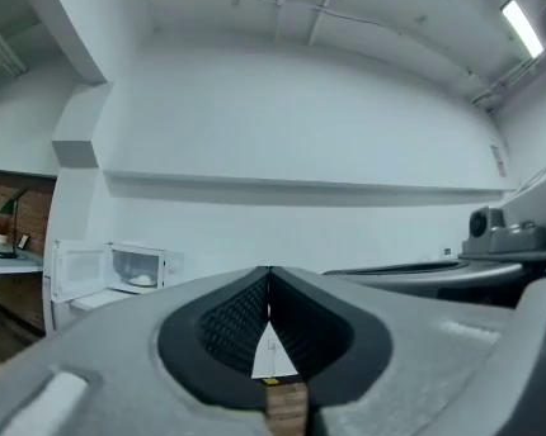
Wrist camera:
camera distance difference the point at (365, 98) vs the microwave seen at (139, 266) ... 1.8 ft
distant one of the point at (244, 242), the point at (370, 85) ... The point at (370, 85)
the point at (183, 39) distance to camera ... 4.2 ft
